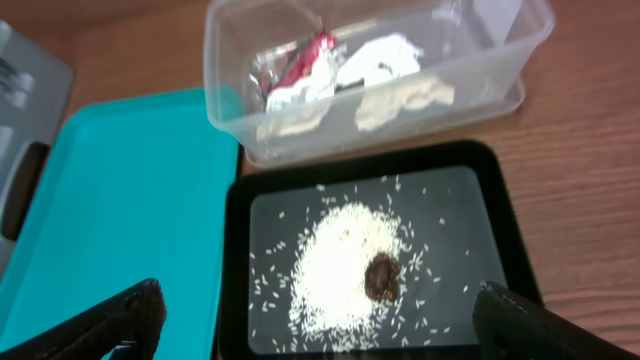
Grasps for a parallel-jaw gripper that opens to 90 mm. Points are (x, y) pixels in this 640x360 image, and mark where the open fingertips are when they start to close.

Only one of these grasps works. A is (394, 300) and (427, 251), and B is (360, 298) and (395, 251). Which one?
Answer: B

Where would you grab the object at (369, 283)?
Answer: [[356, 268], [407, 288]]

